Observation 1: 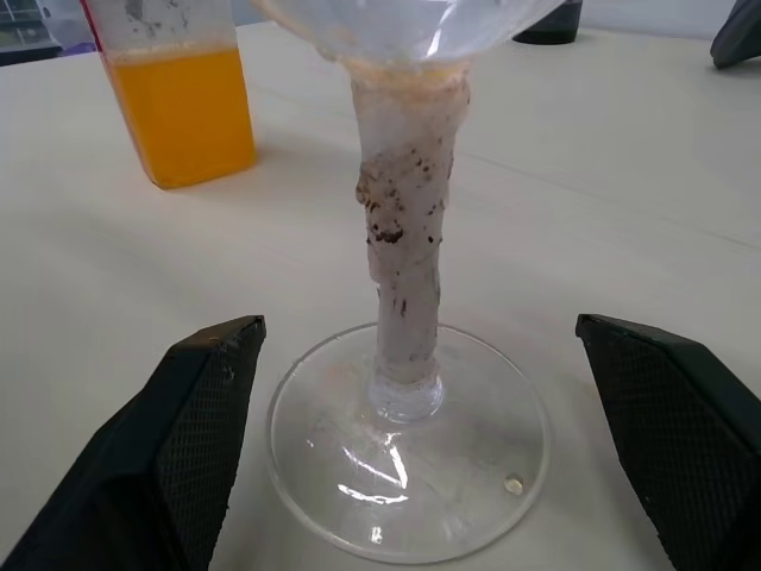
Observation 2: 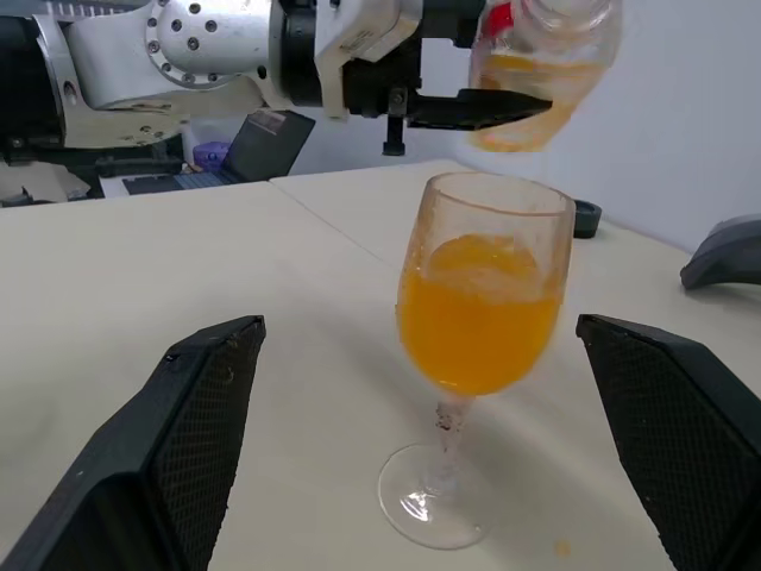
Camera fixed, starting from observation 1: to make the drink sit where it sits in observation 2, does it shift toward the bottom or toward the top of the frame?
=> toward the bottom
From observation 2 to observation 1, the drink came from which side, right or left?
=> right
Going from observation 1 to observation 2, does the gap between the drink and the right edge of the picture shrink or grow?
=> shrink
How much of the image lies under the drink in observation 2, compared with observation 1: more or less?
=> less
